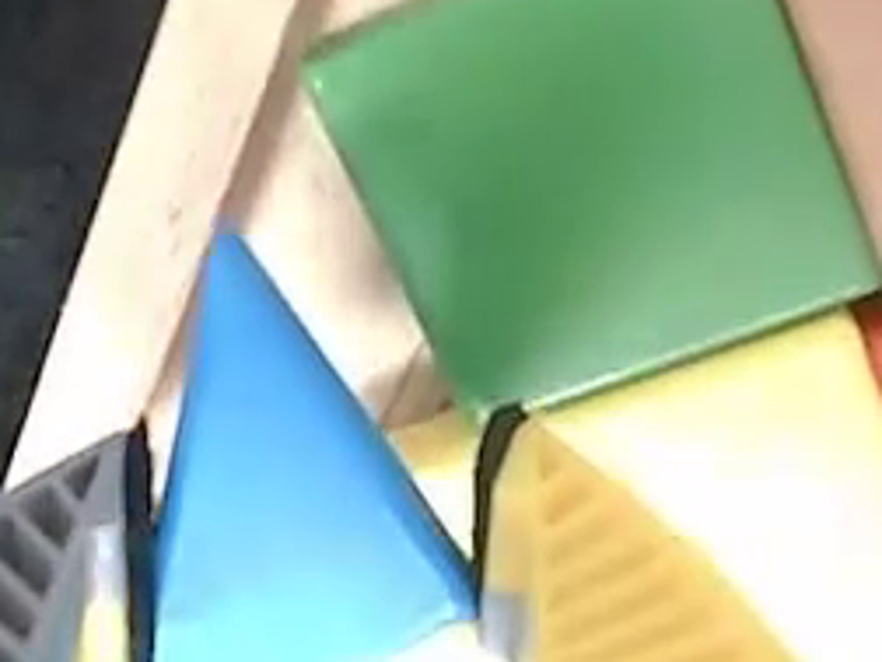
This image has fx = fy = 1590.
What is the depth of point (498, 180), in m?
0.126
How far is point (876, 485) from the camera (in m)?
0.131
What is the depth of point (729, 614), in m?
0.104
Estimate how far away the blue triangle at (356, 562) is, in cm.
11.1
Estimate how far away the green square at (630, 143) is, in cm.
12.3
